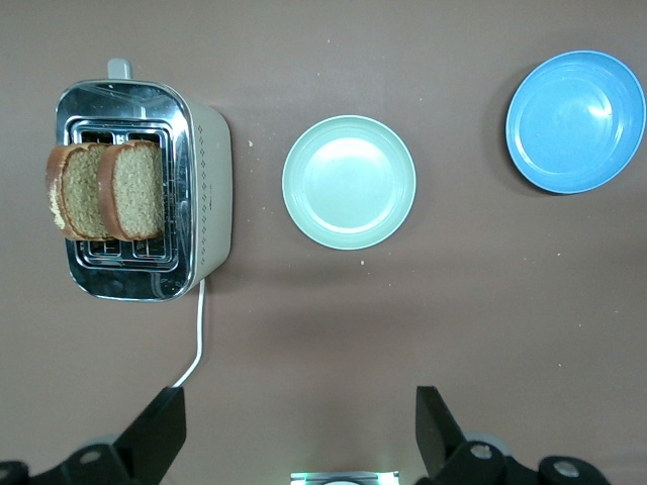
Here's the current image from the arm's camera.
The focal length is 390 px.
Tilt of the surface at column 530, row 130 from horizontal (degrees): 6
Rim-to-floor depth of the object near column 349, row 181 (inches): 0.6
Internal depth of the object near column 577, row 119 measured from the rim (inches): 0.5
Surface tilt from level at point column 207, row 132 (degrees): 90
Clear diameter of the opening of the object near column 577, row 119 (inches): 7.1
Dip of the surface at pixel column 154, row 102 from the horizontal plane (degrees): 2
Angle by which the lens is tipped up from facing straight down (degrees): 10
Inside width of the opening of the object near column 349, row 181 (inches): 7.3
